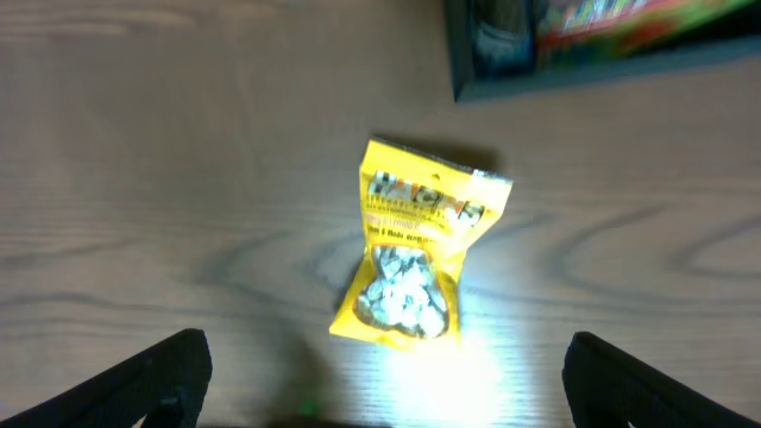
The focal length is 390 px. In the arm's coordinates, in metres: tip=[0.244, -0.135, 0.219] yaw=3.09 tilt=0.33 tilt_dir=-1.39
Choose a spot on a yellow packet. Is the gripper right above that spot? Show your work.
Yellow packet: pixel (434, 201)
Where the gripper would land: (402, 227)
Offset right in the image: about 0.023 m
Offset up in the image: about 0.018 m
Image right, in the arm's axes = (cos(yaw), sin(yaw)) = (cos(3.09), sin(3.09)) = (-0.999, 0.052)
Image up, in the arm's axes = (-sin(yaw), cos(yaw)) = (-0.052, -0.999)
Move = offset right * image right + offset up * image up = 0.023 * (-0.999, 0.052) + 0.018 * (-0.052, -0.999) = (-0.024, -0.017) m
Target = tip + move = (0.244, -0.135) + (-0.024, -0.017) = (0.220, -0.152) m
Distance to move = sqrt((-0.024)^2 + (-0.017)^2) = 0.029 m
Lined up (within 0.02 m)? 0.029 >= 0.02, so no
